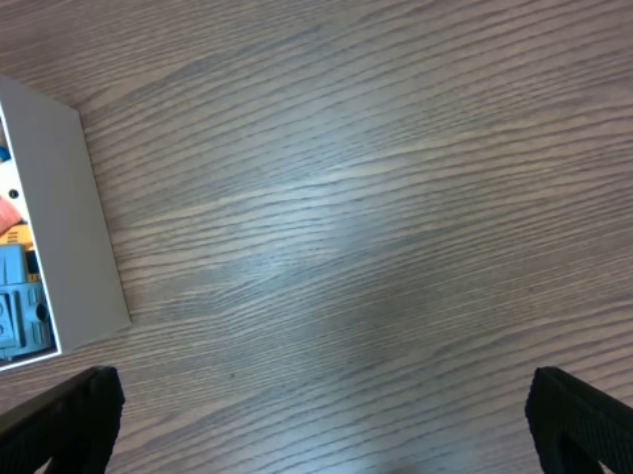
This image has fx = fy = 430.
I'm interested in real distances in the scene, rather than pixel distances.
What distance is there between the point at (609, 149) and the point at (131, 246)?
Answer: 40.2 centimetres
how far away is the point at (218, 116) from the camera in this shot
Answer: 35.9 centimetres
Let me check the distance from the point at (294, 129) to the point at (218, 116).
Answer: 6.6 centimetres
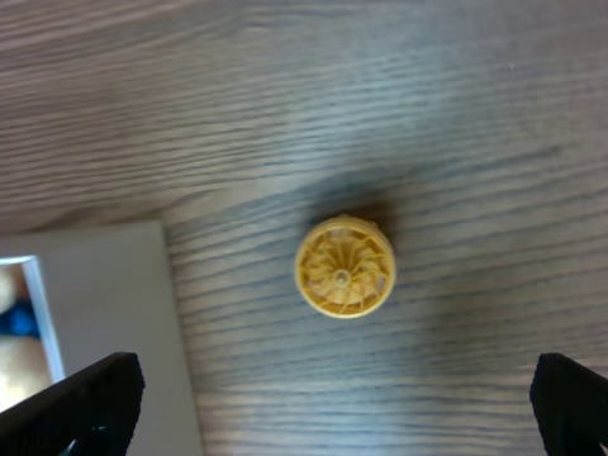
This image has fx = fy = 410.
What distance is there between the point at (34, 245) and the point at (222, 272)?
Answer: 9.2 centimetres
how far away is the point at (308, 400) from the camera in this shot
Answer: 24.7 centimetres
Let me check the distance from the point at (132, 231) to the point at (369, 172).
Answer: 12.6 centimetres
